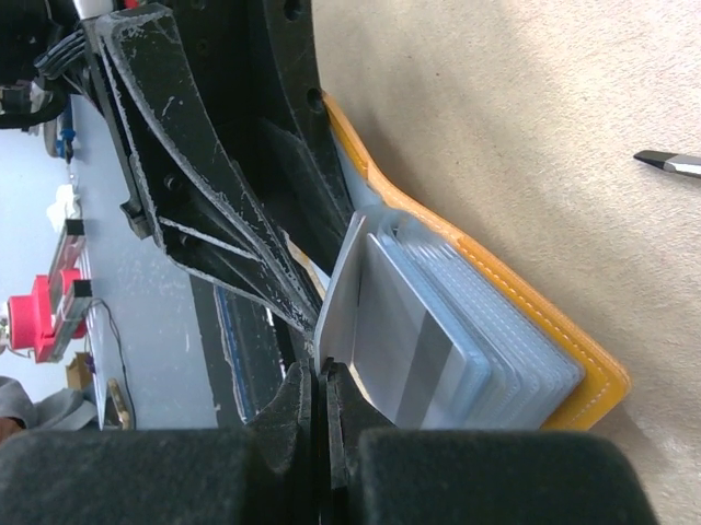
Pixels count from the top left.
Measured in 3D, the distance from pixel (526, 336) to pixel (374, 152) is 13.9 cm.
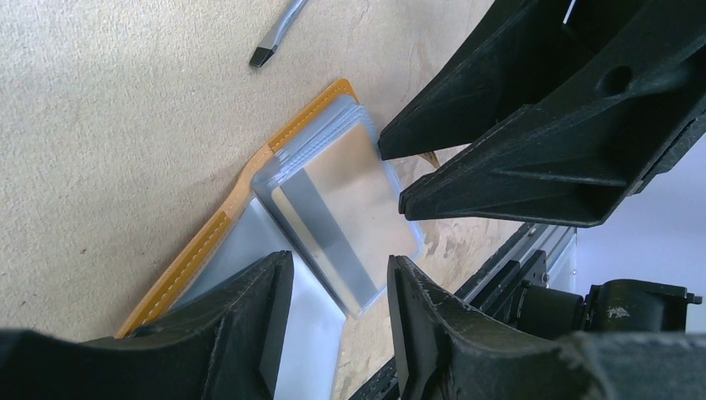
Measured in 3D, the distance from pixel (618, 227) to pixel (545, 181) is 55.5 cm.
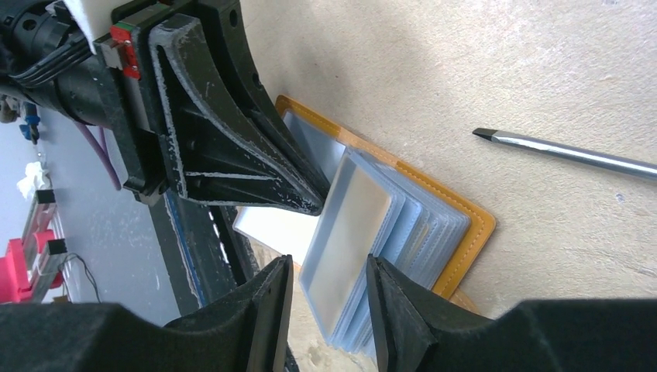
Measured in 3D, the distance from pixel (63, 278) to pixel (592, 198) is 85.6 cm.
